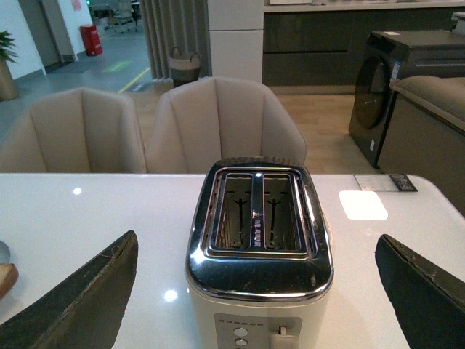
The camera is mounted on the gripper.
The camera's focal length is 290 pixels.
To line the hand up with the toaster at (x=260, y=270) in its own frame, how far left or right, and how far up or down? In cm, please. Right by 1.9cm / down by 14.7cm.
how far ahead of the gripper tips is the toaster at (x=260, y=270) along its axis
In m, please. 0.120m.
